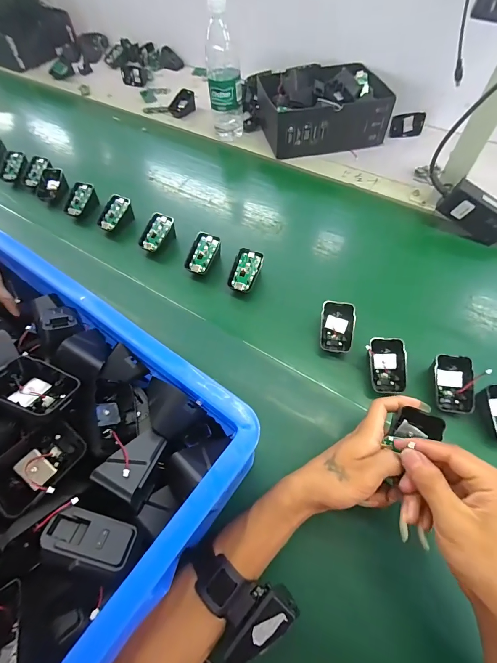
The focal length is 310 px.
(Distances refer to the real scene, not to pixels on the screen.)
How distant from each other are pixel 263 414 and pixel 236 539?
154mm

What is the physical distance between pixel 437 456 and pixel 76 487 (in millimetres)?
298

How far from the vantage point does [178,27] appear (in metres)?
1.07

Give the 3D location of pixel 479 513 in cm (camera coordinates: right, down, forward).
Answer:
(17.3, 13.6, 23.6)

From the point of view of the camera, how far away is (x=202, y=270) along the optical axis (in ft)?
1.68

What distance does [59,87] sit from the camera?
3.026 feet

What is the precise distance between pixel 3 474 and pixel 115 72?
116.0 centimetres

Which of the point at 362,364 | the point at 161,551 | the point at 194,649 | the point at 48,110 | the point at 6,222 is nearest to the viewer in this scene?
the point at 161,551

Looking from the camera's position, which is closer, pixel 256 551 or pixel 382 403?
pixel 256 551

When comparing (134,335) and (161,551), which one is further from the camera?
(134,335)

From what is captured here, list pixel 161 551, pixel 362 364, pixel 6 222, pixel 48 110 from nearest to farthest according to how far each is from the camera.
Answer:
1. pixel 161 551
2. pixel 362 364
3. pixel 6 222
4. pixel 48 110

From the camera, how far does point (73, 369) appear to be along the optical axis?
0.953ft

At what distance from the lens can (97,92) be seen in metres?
0.90

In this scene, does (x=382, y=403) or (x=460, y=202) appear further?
(x=460, y=202)

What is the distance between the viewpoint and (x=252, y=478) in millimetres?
397

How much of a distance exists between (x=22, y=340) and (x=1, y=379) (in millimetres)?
87

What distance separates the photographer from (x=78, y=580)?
0.24 m

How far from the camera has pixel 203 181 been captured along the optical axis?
2.181 ft

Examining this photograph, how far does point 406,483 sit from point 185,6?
57.53 inches

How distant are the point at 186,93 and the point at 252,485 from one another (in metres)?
0.89

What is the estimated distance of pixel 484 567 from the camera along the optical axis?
22.0 cm

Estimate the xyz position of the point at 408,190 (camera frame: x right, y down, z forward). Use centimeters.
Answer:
(30.2, -26.6, 59.6)

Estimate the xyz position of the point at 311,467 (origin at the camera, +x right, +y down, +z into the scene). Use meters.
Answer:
(0.061, 0.131, 0.305)
